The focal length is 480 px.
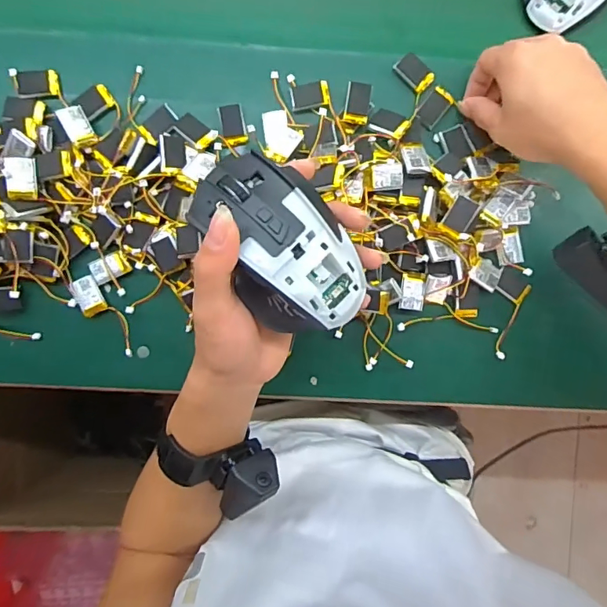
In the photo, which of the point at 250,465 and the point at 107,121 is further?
the point at 107,121

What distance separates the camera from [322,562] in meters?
0.37

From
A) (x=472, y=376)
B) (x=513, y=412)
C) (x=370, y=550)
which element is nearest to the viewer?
(x=370, y=550)

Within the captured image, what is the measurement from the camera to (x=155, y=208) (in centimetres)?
39.5

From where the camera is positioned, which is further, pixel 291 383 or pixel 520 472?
pixel 520 472

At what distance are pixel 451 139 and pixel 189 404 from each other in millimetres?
300

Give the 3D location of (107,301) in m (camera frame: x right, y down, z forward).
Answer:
(-0.167, -0.002, 0.405)

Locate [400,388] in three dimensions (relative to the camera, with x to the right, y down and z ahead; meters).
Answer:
(0.085, 0.075, 0.417)

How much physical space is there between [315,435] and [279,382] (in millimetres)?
124

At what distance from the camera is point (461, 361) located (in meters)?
0.42

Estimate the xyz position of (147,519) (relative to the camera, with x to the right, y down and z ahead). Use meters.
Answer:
(-0.126, 0.174, 0.384)

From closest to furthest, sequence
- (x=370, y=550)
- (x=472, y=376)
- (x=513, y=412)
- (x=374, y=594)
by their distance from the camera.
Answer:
(x=374, y=594) < (x=370, y=550) < (x=472, y=376) < (x=513, y=412)

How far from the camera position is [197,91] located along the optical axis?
403 mm

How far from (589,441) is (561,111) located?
3.730 ft

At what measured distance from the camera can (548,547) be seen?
1234 millimetres

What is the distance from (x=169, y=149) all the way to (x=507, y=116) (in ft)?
0.85

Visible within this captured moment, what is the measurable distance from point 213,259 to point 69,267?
219 millimetres

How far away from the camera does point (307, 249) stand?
26.6 cm

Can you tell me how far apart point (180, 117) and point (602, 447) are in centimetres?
124.2

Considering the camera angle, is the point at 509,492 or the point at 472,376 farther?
the point at 509,492

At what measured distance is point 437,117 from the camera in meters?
0.40

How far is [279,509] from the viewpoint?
439 mm

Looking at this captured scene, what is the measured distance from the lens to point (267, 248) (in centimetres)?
26.0
